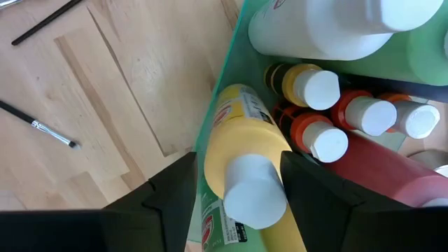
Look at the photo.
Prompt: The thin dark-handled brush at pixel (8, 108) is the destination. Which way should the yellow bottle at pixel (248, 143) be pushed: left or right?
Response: Left.

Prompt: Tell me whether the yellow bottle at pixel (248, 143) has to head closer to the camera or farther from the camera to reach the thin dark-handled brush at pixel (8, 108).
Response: Farther.

